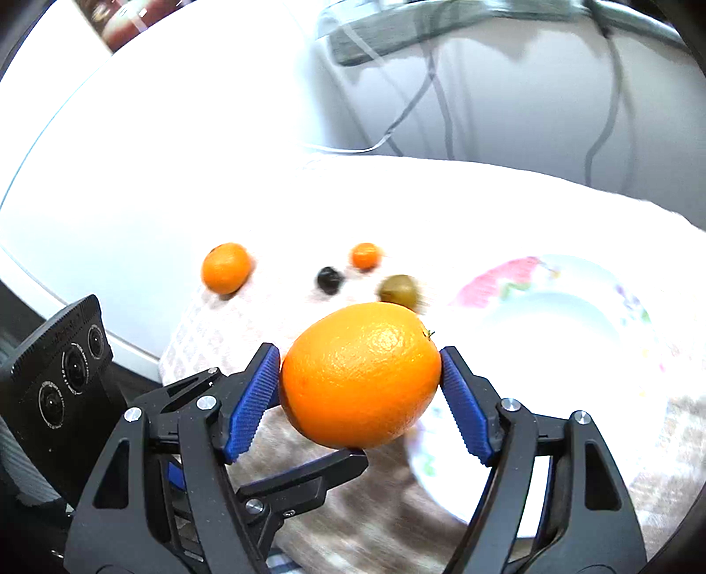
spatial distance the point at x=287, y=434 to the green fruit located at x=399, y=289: 152 mm
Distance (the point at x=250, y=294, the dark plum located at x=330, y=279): 127 mm
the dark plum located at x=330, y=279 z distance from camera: 255 mm
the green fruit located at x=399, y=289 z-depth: 201 mm
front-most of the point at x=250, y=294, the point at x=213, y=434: the point at x=213, y=434
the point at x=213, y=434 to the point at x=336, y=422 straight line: 43 mm
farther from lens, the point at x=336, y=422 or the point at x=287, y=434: the point at x=287, y=434
